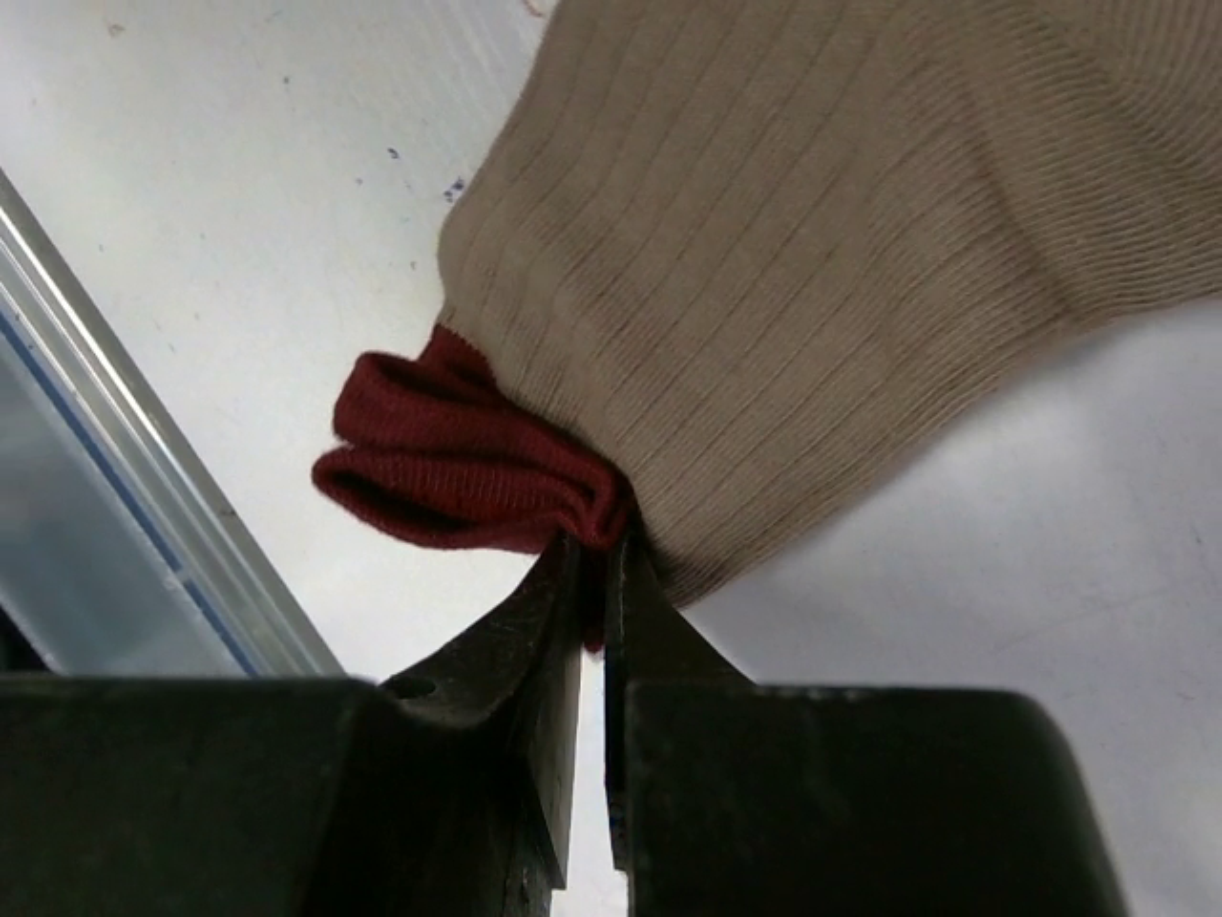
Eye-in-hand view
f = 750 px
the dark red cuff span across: 32 millimeters
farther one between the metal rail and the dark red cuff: The metal rail
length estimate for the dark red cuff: 48 millimeters
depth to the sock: 103 millimeters
